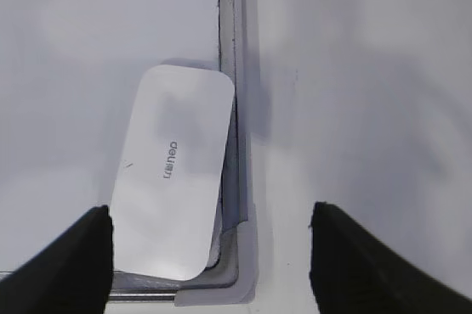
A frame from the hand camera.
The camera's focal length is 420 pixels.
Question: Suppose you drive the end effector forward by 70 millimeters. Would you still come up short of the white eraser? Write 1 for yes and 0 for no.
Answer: 1

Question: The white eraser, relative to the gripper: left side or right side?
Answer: Confirmed: left.

